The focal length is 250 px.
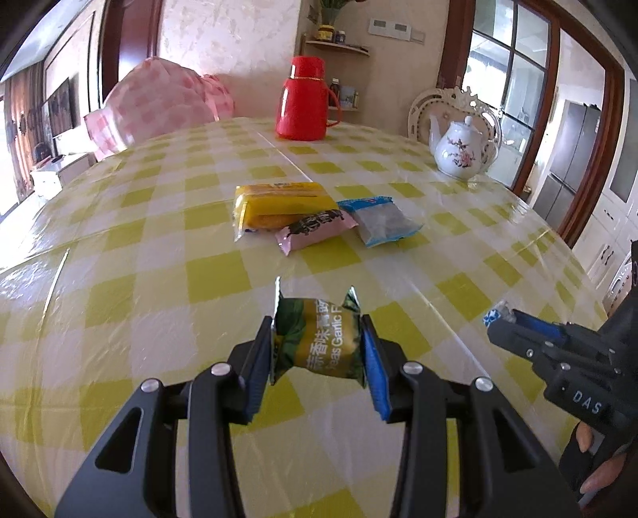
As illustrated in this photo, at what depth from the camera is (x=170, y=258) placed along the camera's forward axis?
21.5 centimetres

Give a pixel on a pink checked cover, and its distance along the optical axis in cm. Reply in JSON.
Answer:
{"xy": [160, 99], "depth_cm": 74.8}

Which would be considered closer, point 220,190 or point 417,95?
point 220,190

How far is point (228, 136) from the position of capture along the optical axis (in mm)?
580

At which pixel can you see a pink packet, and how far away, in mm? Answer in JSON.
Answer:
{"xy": [315, 230], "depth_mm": 243}

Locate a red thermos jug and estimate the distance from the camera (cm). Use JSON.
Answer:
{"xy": [305, 99], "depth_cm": 50.9}

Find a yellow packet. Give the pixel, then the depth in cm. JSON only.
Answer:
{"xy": [279, 205], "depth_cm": 24.4}

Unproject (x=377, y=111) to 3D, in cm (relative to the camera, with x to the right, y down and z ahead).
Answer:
(34.3, -87.2, 120.5)

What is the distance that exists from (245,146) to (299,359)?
21.13 inches

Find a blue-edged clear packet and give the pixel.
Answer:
[379,218]

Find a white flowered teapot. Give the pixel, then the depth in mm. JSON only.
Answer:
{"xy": [461, 149], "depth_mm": 464}

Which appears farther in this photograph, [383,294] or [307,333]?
[383,294]

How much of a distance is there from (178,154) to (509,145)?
13.164 ft

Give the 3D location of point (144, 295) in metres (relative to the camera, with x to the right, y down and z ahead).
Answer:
(-0.154, 0.030, 0.177)

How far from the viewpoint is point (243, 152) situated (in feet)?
1.55

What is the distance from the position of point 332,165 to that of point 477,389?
0.45 m

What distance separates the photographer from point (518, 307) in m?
0.22

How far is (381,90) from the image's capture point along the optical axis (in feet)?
3.66

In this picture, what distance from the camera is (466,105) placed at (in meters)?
0.94

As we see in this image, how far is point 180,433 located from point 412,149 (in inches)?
32.51

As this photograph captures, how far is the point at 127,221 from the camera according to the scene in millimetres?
253

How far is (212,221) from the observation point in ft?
0.88

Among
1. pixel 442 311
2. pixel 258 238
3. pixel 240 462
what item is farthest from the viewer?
pixel 258 238
